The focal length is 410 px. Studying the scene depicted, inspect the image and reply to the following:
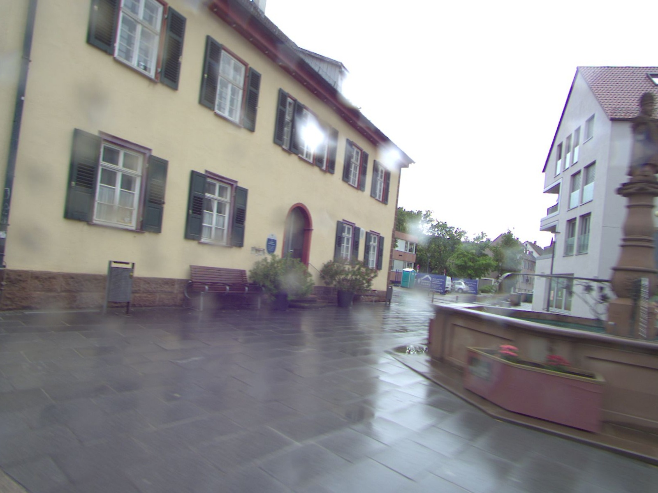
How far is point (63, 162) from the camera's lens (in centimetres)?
687

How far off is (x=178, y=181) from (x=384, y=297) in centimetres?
1319

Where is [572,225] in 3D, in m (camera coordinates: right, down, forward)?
(15.85, -1.32, 27.39)

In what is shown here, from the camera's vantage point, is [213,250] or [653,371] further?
[213,250]

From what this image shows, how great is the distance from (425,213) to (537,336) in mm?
71527

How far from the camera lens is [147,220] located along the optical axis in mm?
8259

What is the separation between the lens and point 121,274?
7025mm

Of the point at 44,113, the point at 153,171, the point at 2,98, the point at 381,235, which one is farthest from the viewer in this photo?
the point at 381,235

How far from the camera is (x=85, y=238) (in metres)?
7.23

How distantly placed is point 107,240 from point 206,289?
8.12ft

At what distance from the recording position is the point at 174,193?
8.92m

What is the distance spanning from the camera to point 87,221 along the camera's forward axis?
7205 mm

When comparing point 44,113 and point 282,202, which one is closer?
point 44,113

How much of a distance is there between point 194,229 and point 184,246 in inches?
17.4

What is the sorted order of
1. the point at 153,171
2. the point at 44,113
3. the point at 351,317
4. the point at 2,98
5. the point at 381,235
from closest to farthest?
1. the point at 2,98
2. the point at 44,113
3. the point at 153,171
4. the point at 351,317
5. the point at 381,235

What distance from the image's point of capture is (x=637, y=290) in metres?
6.31

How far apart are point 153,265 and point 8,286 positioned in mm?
2707

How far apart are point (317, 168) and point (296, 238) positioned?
265 centimetres

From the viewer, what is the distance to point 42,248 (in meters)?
6.59

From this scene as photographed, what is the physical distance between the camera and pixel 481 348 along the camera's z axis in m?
5.43

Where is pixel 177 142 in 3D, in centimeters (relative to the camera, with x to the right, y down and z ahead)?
(-339, -223, 894)

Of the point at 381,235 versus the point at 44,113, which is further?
the point at 381,235

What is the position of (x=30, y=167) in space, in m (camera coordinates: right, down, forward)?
(-4.89, -1.24, 6.43)
